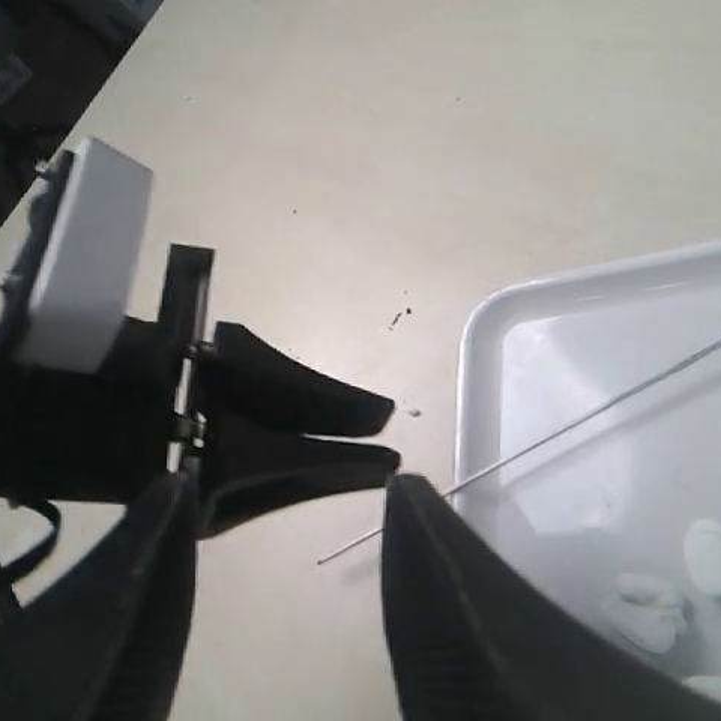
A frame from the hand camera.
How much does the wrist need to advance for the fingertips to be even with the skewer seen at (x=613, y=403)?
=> Something like 19.5 centimeters.
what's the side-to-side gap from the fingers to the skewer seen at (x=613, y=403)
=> Around 14.4 centimeters right.
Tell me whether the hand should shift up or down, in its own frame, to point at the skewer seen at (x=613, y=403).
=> Go down.
